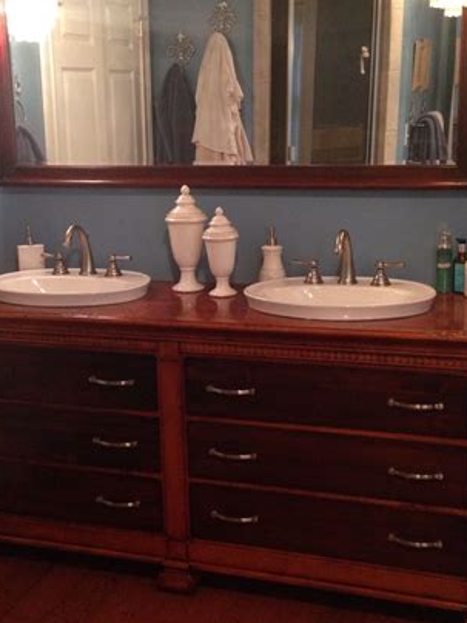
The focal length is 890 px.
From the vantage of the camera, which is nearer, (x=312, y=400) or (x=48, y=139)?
(x=312, y=400)

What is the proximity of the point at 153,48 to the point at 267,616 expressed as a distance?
171cm

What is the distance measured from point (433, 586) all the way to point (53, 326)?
48.5 inches

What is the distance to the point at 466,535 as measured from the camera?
229cm

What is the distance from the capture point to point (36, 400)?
2.59 m

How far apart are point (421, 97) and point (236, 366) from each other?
0.94 metres

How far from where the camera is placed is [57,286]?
9.27 feet

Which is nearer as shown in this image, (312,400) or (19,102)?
(312,400)

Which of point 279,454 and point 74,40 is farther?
point 74,40

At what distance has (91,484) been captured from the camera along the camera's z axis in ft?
8.51

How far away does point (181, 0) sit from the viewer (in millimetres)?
2708

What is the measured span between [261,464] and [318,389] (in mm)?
274

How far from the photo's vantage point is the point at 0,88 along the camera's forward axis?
293 centimetres

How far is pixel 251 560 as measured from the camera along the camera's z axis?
2.49 m

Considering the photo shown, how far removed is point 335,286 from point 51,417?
35.8 inches

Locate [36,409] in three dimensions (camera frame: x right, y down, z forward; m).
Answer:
(-0.57, 0.28, 2.59)

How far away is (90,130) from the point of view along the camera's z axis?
2.88 meters

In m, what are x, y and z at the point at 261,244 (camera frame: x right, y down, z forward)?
(0.09, -0.21, 2.79)

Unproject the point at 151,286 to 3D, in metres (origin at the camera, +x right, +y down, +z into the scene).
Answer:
(-0.26, -0.08, 2.82)

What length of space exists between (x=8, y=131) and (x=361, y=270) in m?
1.26

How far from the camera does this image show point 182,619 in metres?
2.44
